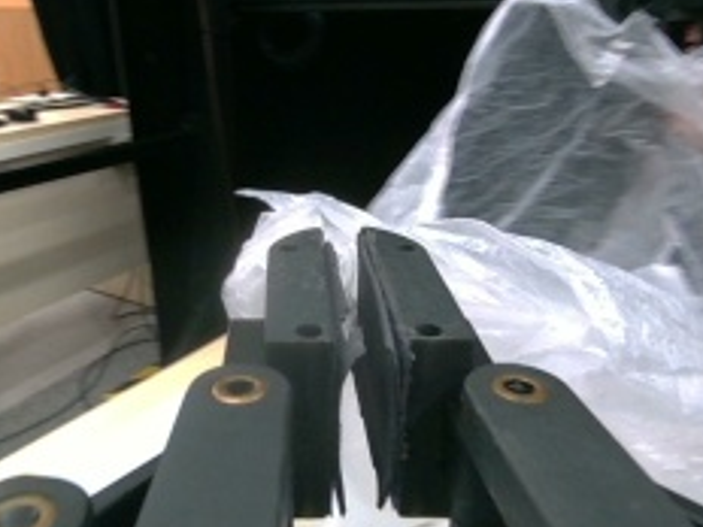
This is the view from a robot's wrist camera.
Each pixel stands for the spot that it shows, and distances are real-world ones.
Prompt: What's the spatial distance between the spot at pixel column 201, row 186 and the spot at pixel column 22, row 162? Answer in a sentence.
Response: A string stretched from the spot at pixel column 201, row 186 to the spot at pixel column 22, row 162 would measure 48.5 centimeters.

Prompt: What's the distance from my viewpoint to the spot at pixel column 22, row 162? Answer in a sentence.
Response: The spot at pixel column 22, row 162 sits 124.2 centimeters from the camera.

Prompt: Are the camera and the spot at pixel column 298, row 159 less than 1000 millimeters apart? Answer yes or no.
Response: no

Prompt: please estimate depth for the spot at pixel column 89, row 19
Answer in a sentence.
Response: The camera sees the spot at pixel column 89, row 19 at a depth of 213.0 centimeters.

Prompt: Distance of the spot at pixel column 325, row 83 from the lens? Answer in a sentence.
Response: Along the camera's viewing axis, the spot at pixel column 325, row 83 is 156.0 centimeters out.

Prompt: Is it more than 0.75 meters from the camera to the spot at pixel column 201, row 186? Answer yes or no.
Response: yes

